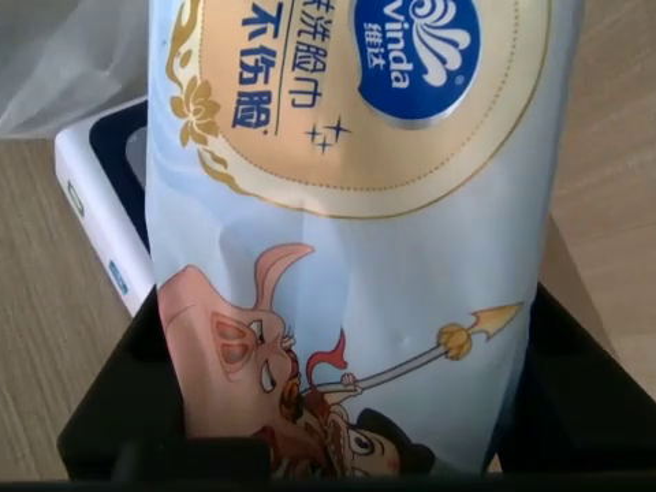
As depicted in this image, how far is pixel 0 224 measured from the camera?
223 mm

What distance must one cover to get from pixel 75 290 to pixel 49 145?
0.09m

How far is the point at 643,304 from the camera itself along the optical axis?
365 millimetres

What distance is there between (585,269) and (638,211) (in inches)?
2.64

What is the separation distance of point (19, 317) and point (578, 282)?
1.371 ft

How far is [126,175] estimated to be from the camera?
200mm

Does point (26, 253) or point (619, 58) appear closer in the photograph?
point (26, 253)

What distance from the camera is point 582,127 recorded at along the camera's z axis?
357 millimetres

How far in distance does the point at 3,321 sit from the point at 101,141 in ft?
0.35

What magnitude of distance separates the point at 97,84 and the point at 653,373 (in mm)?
450

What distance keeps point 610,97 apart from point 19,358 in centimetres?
41.3

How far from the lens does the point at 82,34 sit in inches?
8.17

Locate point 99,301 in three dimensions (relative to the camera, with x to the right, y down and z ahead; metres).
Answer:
(-0.127, 0.031, 0.237)

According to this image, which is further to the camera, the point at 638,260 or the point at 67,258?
the point at 638,260

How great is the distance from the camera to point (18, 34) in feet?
0.62

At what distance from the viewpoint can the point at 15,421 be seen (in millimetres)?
208

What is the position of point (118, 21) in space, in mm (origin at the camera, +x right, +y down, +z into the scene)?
(-107, -115, 219)

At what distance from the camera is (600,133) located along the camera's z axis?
34.8 cm

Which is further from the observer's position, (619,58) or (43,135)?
(619,58)

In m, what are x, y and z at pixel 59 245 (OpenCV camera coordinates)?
(-0.148, 0.000, 0.234)

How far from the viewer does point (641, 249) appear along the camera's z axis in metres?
0.35
